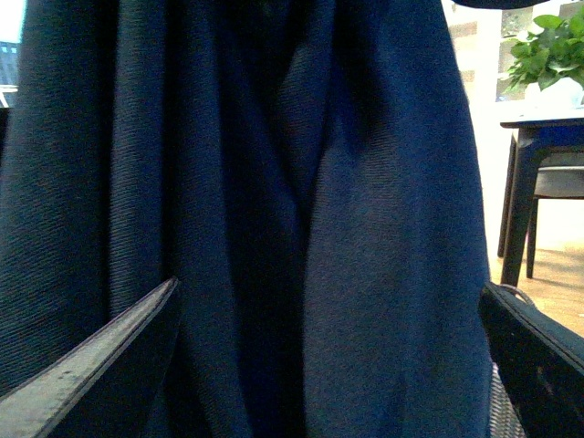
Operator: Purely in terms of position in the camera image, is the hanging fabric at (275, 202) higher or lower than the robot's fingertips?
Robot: Higher
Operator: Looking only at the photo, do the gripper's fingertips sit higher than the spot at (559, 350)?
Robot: Yes
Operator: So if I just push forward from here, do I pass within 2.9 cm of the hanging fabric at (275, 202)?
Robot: Yes
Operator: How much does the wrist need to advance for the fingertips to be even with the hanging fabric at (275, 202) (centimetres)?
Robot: Approximately 3.5 cm
